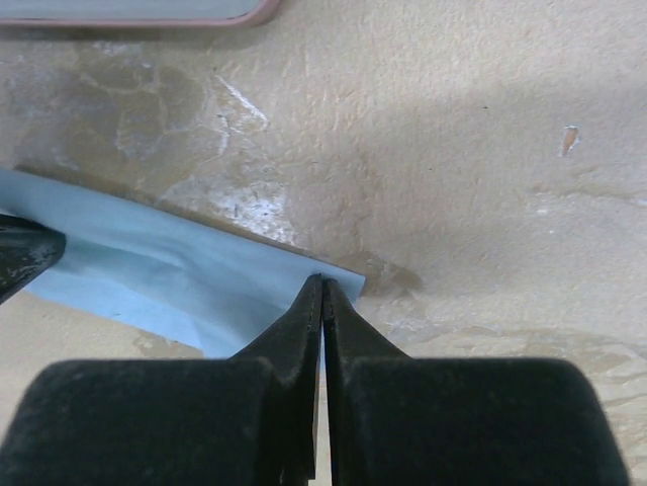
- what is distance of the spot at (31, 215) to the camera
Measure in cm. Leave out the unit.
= 14.2
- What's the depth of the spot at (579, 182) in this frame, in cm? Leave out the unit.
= 12.6
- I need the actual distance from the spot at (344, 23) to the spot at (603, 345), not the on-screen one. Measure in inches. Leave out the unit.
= 5.9
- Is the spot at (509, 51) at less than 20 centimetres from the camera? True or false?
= True.
